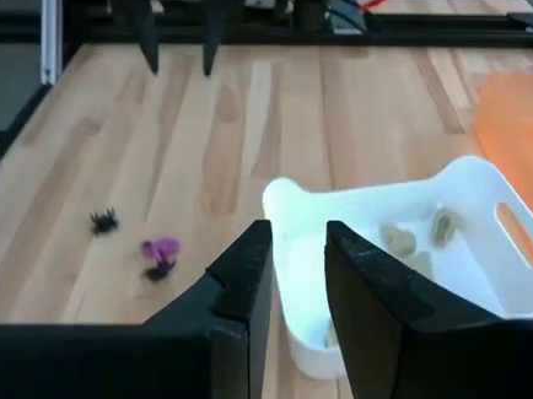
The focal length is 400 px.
- Would a small pan to the left move the white tray near (484, 271) closer to the edge of the picture?
- Yes
- A hand reaching in from which edge of the photo is more likely to knock the white tray near (484, 271), right or left?
- Right
